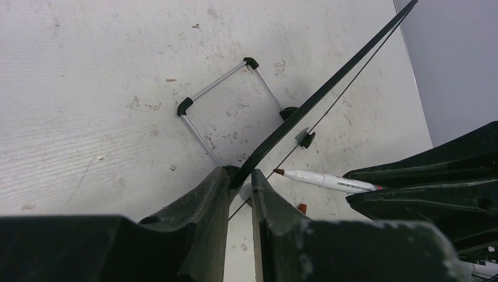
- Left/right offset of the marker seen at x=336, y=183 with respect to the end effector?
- 6.6cm right.
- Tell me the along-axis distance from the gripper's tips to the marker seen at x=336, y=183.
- 0.9cm.
